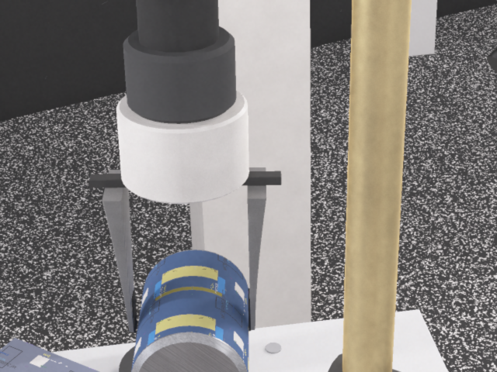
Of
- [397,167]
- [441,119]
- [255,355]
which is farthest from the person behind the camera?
[441,119]

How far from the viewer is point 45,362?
1259mm

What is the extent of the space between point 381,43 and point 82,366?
542mm

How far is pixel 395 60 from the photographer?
876 mm

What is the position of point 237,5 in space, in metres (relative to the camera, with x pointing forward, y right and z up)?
(2.210, -0.020, 0.320)

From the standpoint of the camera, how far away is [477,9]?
13.805 feet

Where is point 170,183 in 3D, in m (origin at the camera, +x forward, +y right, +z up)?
(0.731, -0.046, 0.002)

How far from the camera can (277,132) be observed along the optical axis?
2.35 meters

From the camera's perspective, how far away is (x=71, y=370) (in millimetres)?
1248

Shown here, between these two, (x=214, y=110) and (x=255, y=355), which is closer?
(x=214, y=110)

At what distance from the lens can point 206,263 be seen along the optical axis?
84.0cm

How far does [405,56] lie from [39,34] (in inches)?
108.52

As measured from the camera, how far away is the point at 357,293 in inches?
38.34

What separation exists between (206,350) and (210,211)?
1652mm

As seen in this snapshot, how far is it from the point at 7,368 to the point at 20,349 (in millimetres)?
31

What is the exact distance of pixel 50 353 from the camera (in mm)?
1272

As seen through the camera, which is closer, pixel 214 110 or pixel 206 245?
pixel 214 110
